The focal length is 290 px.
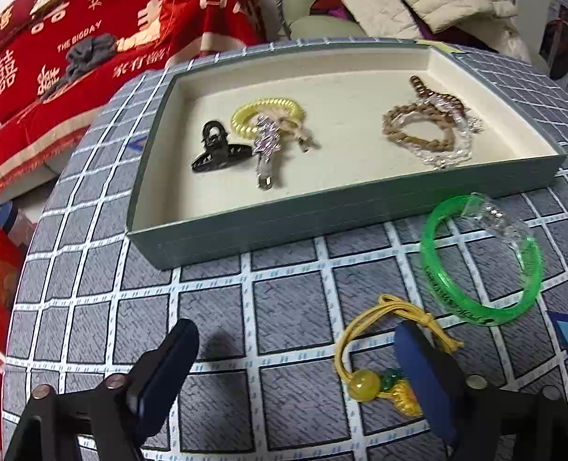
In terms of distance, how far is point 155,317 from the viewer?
13.3 cm

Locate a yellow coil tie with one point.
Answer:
(267, 106)

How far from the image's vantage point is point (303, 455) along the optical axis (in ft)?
0.29

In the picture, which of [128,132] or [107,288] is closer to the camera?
[107,288]

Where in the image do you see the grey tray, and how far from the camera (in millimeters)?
[339, 216], 139 millimeters

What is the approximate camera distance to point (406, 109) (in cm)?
19.4

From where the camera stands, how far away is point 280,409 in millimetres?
102

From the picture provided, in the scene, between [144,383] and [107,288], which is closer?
[144,383]

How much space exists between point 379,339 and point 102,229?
0.19 meters

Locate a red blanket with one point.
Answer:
[106,20]

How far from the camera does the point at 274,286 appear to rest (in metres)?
0.14

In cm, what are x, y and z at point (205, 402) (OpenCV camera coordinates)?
(-3.5, 7.5, 10.6)

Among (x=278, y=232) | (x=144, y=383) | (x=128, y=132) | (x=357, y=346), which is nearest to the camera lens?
(x=144, y=383)

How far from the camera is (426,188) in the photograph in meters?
0.13

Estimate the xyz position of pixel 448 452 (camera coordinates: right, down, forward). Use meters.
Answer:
(0.068, 0.092, 0.078)

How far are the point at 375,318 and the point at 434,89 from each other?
0.26 metres

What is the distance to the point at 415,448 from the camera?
83 mm

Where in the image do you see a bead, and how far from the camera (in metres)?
(363, 386), 0.097 metres

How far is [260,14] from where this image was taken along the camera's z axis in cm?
122.3

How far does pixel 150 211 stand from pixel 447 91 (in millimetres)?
300

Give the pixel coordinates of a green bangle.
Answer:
(486, 318)

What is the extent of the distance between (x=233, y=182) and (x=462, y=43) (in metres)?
0.73
